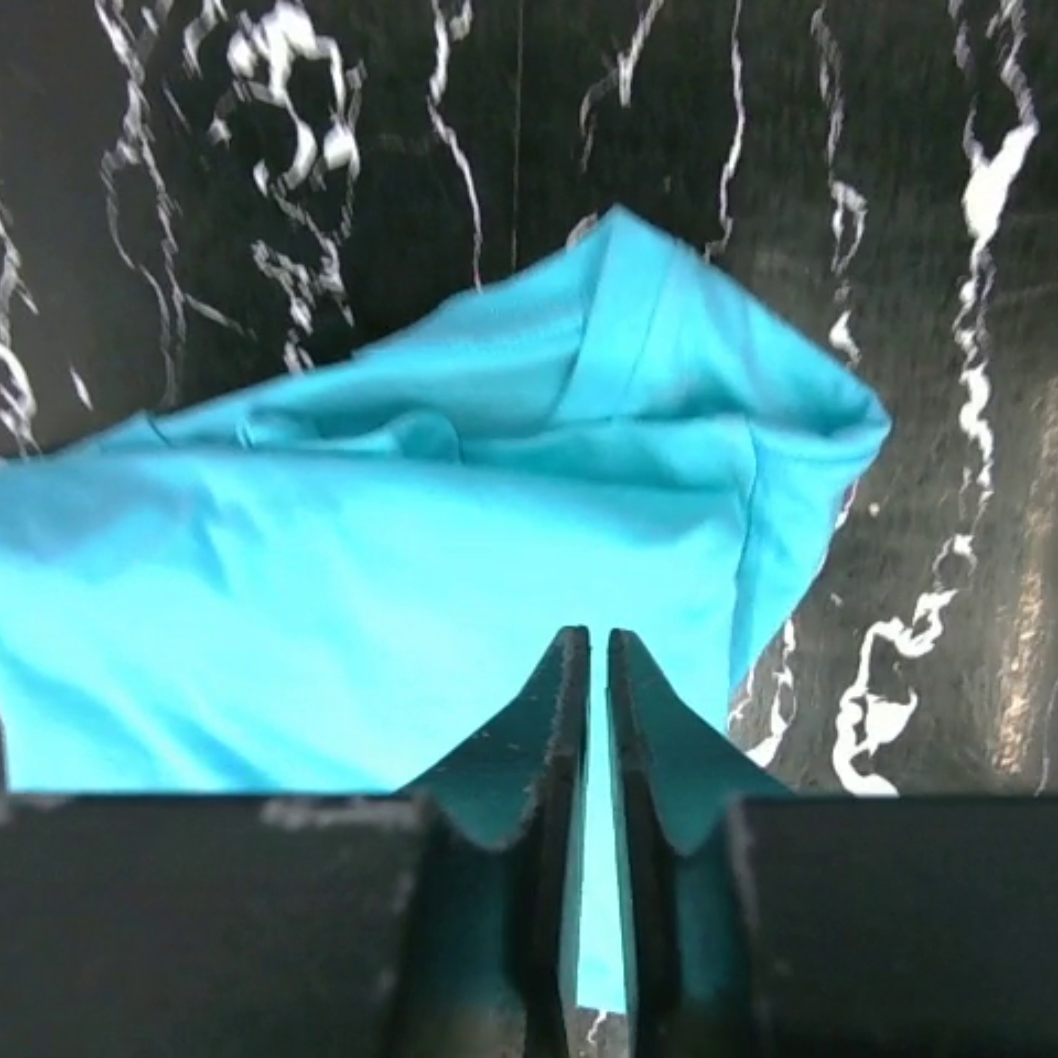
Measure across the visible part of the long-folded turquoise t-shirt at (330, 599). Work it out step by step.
Actual size ≈ 27.2 cm
Edge pixels: (2, 727), (869, 390)
Apparent size = √((869 − 2)² + (727 − 390)²) = 930 px
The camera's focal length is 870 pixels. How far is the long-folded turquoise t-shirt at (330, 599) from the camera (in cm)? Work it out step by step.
Distance = focal length × actual size ÷ apparent size = 870 × 27.2 ÷ 930 = 25.4 cm
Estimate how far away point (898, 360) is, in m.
0.24
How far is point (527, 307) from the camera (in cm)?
23.5
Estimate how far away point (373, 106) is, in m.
0.23
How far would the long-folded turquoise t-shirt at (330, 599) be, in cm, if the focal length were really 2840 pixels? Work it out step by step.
Distance = focal length × actual size ÷ apparent size = 2840 × 27.2 ÷ 930 = 83.1 cm
